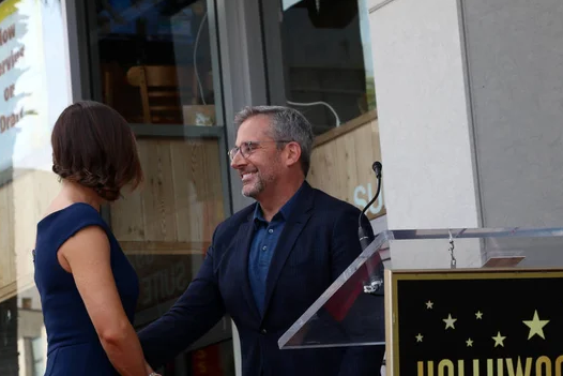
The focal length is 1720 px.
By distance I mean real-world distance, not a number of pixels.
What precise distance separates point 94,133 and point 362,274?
0.97 meters

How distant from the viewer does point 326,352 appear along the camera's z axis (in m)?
5.62

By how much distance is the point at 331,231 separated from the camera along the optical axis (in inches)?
227

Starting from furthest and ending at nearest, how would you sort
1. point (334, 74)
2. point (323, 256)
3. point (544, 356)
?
point (334, 74), point (323, 256), point (544, 356)

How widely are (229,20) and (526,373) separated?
21.6ft

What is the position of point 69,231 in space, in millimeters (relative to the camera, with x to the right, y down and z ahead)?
(-600, 124, 4856)

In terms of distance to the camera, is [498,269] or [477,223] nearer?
[498,269]

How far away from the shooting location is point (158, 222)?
10.6 m

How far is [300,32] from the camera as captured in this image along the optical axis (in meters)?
10.4

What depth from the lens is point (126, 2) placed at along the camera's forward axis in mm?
10714

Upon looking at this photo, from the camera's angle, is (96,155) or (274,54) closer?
(96,155)

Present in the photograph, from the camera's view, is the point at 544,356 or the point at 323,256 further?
the point at 323,256

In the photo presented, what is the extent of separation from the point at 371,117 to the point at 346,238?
3836 mm

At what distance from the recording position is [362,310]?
15.0 feet

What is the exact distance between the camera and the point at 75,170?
16.2 ft

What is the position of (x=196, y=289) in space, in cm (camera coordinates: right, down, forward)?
(-30, 36, 611)

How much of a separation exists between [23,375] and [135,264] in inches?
47.5

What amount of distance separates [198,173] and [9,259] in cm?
151

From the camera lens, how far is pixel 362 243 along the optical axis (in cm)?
536

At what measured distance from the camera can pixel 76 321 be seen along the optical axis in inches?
192

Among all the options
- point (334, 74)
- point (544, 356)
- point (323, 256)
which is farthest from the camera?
point (334, 74)

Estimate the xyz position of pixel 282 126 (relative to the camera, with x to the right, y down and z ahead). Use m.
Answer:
(0.00, -0.22, 6.18)

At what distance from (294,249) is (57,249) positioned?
1.13 m
